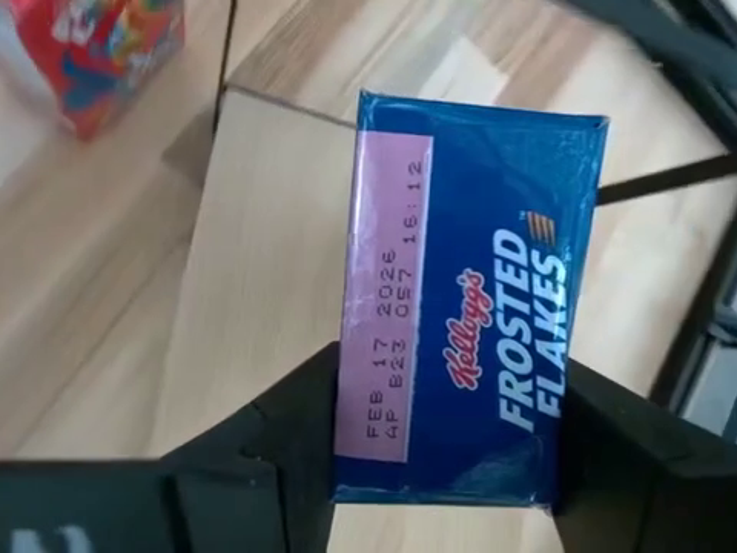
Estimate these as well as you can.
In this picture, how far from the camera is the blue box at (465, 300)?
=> I'd estimate 80mm.
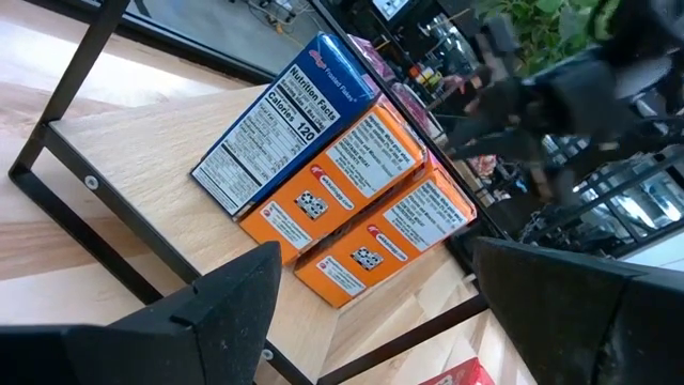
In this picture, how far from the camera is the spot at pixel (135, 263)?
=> I'd estimate 209mm.
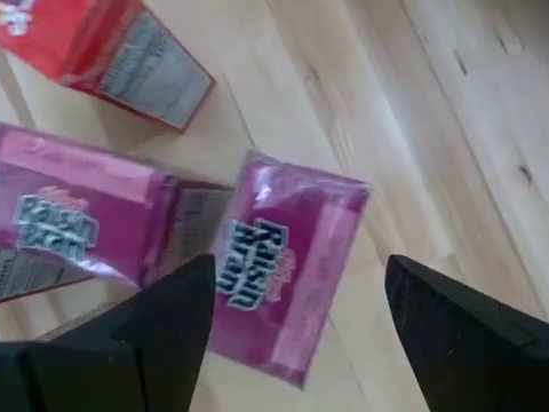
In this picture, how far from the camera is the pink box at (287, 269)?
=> I'd estimate 117mm.
